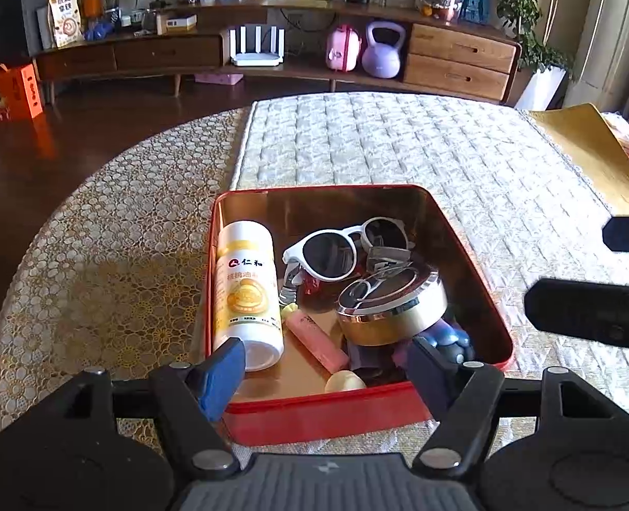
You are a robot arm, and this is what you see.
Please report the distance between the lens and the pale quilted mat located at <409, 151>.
roughly 19.5 inches
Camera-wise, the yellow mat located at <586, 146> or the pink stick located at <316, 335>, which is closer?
the pink stick
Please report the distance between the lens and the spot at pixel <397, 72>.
roughly 62.7 inches
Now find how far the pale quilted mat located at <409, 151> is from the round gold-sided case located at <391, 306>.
roughly 13.0 inches
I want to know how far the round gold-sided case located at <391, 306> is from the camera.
roughly 8.8 inches
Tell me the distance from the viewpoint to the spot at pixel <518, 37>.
roughly 57.1 inches
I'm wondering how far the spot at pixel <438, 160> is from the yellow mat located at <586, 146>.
roughly 15.0 inches
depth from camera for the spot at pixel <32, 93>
roughly 61.9 inches
